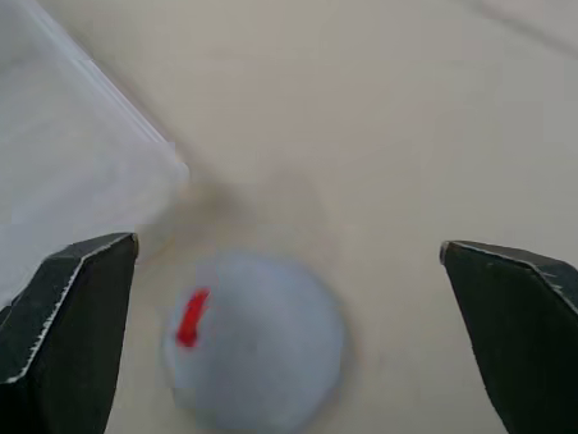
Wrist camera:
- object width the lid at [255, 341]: 4.9 centimeters
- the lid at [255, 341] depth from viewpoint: 14.2 centimeters
